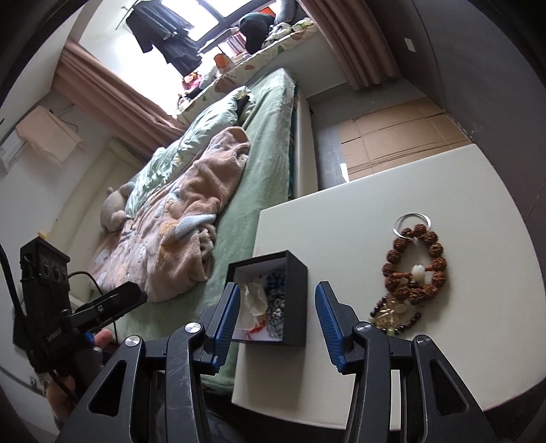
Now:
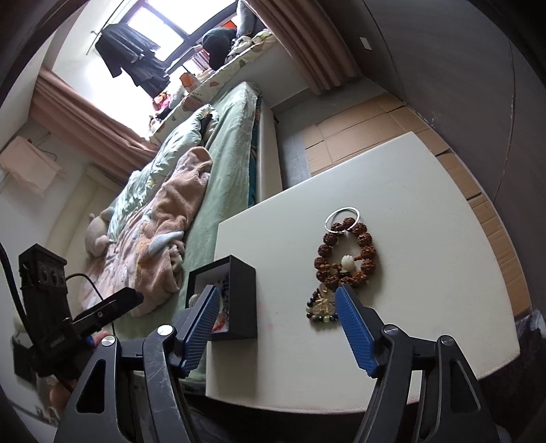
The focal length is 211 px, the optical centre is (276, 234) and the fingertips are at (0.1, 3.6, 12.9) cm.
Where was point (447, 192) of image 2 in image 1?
[508, 212]
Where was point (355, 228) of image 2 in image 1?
[428, 237]
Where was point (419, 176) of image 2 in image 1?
[484, 191]
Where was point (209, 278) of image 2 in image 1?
[251, 272]
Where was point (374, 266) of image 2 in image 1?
[445, 280]
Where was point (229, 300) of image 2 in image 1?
[283, 302]
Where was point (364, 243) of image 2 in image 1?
[437, 254]
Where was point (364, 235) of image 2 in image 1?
[437, 246]
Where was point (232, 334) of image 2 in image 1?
[283, 342]
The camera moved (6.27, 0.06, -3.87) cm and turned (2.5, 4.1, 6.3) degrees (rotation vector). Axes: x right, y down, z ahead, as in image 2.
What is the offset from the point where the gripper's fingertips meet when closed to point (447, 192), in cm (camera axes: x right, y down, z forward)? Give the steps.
Match in image 1: (508, 212)
Lens distortion: too large to triangulate
Depth by eye ≈ 19.7 cm
Right of the camera ≈ 21.7 cm
Down from the camera ≈ -5.3 cm
From the fingertips = (right, down, depth) - fingertips = (21.7, -5.3, 19.7) - (0.1, 3.6, 12.9) = (21.6, -8.9, 6.8) cm
Is that point where the fingertips would close? no
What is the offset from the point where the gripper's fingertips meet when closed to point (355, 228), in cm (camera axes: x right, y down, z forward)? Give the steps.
Match in image 1: (428, 237)
Lens distortion: too large to triangulate
Depth by eye ≈ 24.7 cm
Right of the camera ≈ 9.8 cm
Down from the camera ≈ -0.7 cm
From the fingertips = (right, down, depth) - fingertips = (9.8, -0.7, 24.7) - (0.1, 3.6, 12.9) = (9.7, -4.3, 11.8) cm
Is that point where the fingertips would close? no
